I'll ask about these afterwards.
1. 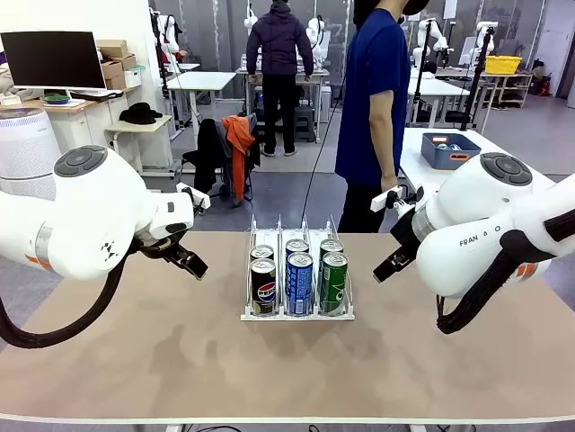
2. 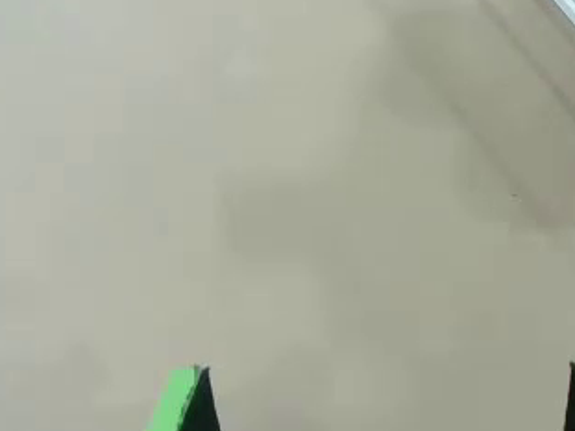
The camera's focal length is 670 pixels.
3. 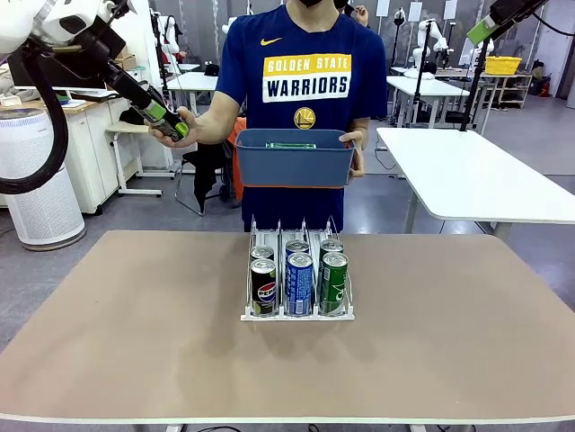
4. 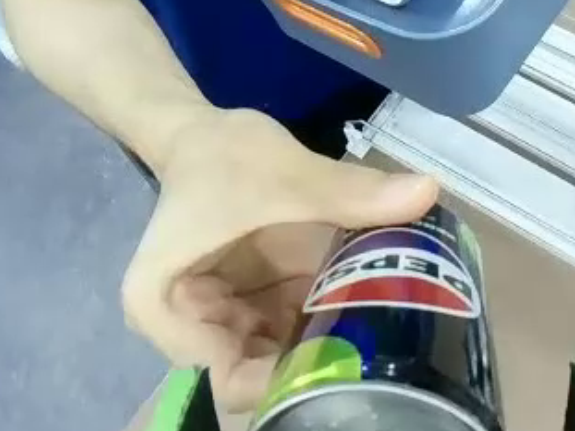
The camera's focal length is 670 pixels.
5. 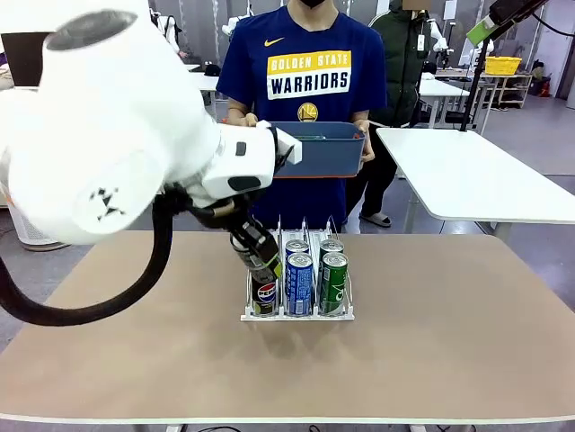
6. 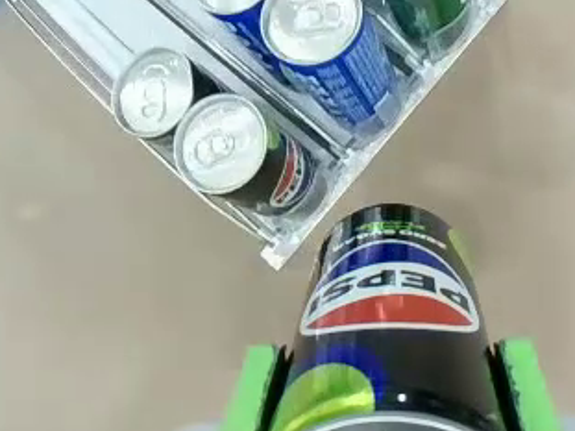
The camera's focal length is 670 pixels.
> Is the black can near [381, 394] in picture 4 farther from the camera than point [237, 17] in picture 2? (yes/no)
no
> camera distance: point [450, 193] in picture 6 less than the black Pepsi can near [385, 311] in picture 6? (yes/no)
no
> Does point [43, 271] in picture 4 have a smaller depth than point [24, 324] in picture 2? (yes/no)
no
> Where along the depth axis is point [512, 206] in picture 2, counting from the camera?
252 millimetres
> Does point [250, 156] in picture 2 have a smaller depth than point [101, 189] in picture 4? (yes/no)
yes
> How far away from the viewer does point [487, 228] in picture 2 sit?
253 millimetres
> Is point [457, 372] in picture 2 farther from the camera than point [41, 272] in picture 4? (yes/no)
no
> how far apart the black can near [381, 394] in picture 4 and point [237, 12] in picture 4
523 millimetres
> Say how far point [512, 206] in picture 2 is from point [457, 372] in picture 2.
69 millimetres
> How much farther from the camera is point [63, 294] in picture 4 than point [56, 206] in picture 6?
1240 millimetres
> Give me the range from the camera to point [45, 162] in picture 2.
311 millimetres
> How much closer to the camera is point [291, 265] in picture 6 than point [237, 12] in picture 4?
142 millimetres
